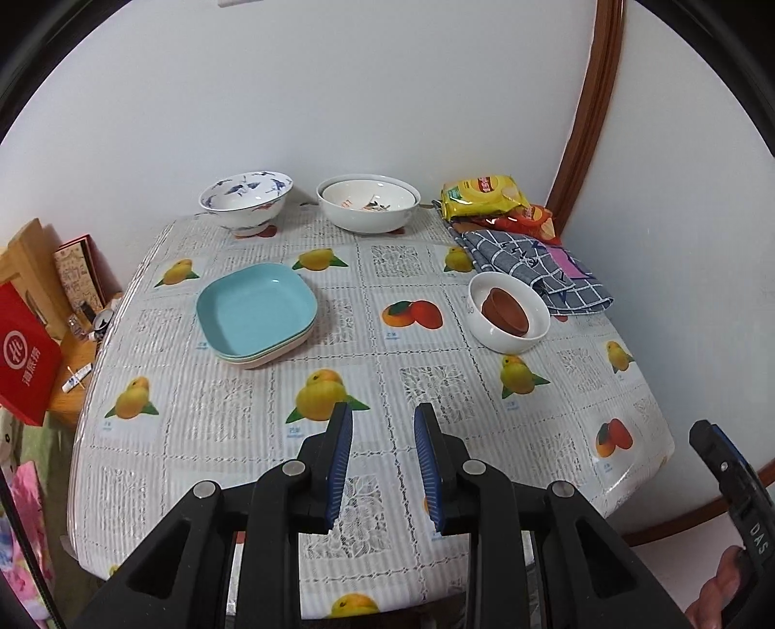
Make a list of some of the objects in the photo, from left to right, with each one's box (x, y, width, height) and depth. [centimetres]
turquoise square plate: [196, 263, 121, 96]; 35.6 cm
white bowl: [200, 171, 93, 66]; 52.4 cm
white bowl: [216, 326, 97, 44]; 30.5 cm
white bowl: [317, 174, 103, 60]; 58.5 cm
yellow chip bag: [441, 175, 89, 45]; 54.1 cm
checkered cloth: [449, 225, 164, 90]; 45.8 cm
white bowl: [466, 272, 85, 83]; 39.4 cm
brown cup: [482, 287, 47, 50]; 36.3 cm

